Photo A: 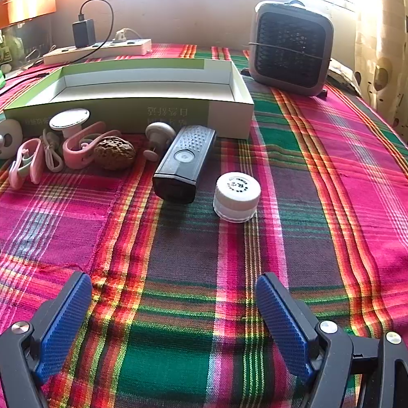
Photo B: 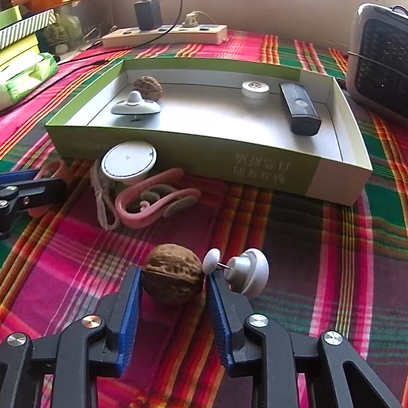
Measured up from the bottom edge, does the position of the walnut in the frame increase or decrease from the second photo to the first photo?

increase

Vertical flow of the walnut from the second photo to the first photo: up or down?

up

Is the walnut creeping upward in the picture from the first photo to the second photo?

no

